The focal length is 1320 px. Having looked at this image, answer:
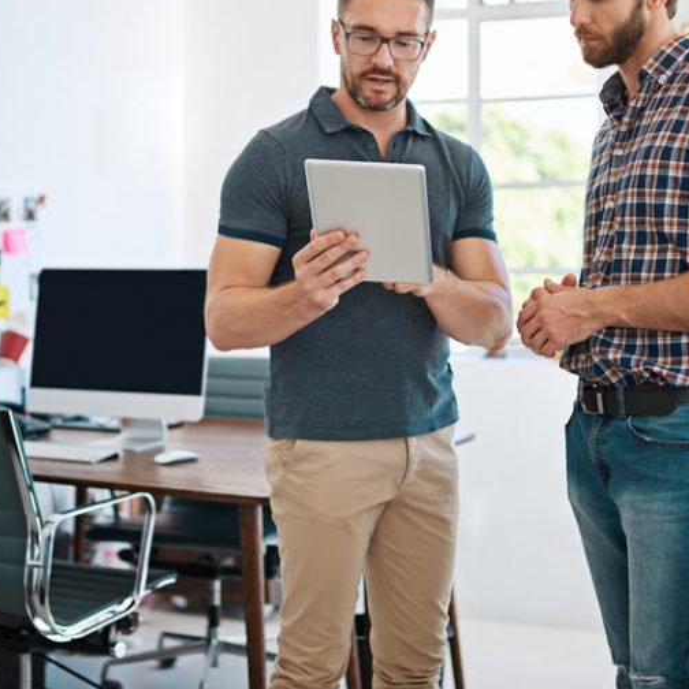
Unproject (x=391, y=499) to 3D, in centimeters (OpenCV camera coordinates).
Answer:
(8, 26, 223)

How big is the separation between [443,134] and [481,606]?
8.38 feet

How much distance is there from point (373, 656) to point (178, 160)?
2.96 m

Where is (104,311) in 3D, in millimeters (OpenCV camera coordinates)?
(-633, -89, 3475)

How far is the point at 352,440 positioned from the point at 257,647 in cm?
81

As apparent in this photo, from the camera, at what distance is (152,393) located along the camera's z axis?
3396 millimetres

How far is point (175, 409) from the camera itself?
133 inches

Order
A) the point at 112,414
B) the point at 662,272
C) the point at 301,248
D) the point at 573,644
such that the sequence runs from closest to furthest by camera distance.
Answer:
the point at 662,272
the point at 301,248
the point at 112,414
the point at 573,644

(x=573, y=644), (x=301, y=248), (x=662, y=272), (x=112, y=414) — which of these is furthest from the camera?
(x=573, y=644)

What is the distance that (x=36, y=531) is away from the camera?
2.70 m

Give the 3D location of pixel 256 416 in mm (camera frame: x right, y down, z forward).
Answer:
(-270, 219, 4044)

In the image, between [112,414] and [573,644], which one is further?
[573,644]

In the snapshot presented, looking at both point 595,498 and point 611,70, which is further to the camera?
point 611,70

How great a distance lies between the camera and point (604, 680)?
3.85m

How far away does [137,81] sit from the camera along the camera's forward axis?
4.62 m

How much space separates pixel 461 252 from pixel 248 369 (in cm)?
183

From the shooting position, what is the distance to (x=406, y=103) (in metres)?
2.32

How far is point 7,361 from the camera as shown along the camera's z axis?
3.99 metres

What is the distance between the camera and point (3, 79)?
394 cm

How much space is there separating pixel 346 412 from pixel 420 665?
482mm

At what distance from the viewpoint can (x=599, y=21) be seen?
1.95 metres

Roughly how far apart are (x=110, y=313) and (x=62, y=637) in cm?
96

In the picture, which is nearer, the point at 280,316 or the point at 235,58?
the point at 280,316
